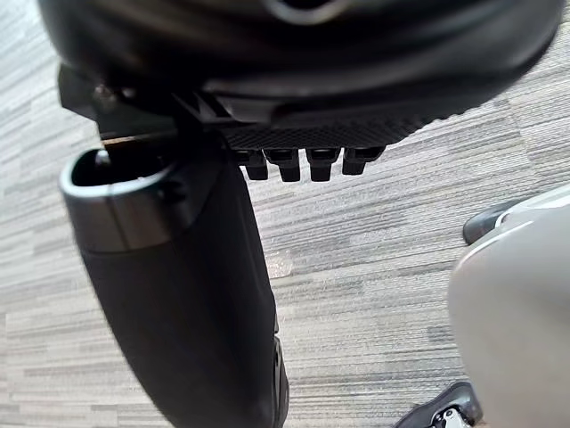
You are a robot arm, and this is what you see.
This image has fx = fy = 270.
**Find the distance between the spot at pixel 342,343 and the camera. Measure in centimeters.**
Approximately 55.0 cm.

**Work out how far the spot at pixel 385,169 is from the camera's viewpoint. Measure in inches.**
Approximately 21.7 in.

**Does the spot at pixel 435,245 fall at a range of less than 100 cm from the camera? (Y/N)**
Y.

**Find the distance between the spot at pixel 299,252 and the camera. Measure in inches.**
Approximately 23.0 in.

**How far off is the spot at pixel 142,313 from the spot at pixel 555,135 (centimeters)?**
Approximately 68.9 cm.

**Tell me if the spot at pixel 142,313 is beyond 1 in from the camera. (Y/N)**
Y.

